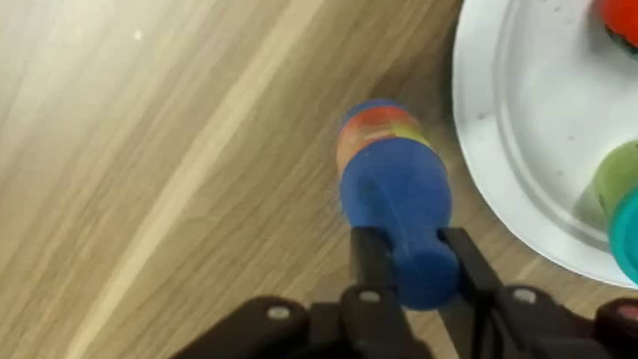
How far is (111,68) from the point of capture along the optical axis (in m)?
0.26

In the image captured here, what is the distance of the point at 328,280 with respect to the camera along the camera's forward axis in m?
0.31

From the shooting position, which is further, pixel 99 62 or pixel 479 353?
pixel 99 62

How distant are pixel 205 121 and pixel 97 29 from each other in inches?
2.25

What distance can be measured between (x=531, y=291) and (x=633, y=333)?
0.02m

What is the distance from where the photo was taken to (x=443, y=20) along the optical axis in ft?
0.84

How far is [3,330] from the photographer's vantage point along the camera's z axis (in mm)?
321

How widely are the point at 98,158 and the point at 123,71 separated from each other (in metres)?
0.04

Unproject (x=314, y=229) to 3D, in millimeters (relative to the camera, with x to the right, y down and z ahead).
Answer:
(-2, 24, 297)

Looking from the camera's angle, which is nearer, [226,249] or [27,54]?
[27,54]

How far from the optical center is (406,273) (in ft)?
0.50

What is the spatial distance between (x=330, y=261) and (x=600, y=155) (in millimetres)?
129

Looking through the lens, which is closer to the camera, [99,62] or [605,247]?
[99,62]

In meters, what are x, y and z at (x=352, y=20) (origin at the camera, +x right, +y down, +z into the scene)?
(0.013, -0.064, 0.255)

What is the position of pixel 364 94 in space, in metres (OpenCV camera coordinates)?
(0.019, -0.036, 0.269)

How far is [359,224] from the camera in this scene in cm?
17.6

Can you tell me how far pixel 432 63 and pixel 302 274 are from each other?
11.8 cm

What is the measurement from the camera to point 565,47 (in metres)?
0.26

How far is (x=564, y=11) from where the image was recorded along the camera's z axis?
253 millimetres

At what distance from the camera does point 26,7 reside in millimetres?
252

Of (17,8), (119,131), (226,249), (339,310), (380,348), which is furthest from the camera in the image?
(226,249)

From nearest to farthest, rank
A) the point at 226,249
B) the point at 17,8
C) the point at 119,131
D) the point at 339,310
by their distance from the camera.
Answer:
the point at 339,310
the point at 17,8
the point at 119,131
the point at 226,249

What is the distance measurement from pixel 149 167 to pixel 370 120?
0.11 metres
